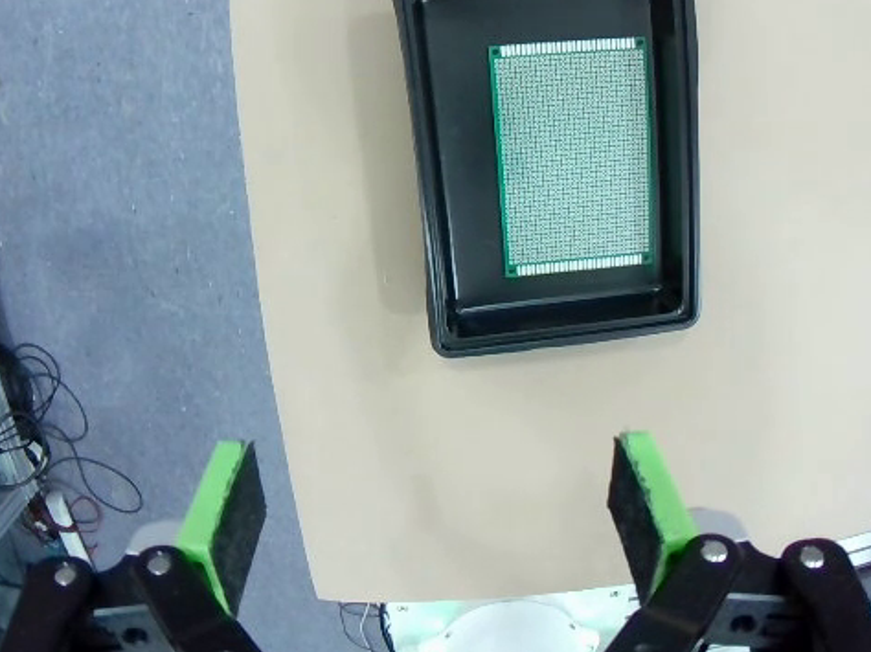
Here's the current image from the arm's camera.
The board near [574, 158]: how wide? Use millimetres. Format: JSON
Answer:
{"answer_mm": 81}
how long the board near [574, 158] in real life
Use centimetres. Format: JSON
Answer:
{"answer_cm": 11.8}
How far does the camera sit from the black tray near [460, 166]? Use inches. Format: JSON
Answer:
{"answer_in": 13.0}
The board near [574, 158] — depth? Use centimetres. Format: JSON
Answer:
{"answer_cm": 32.9}
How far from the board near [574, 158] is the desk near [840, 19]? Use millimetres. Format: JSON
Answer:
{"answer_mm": 179}
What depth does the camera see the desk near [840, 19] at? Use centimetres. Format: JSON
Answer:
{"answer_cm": 30.8}
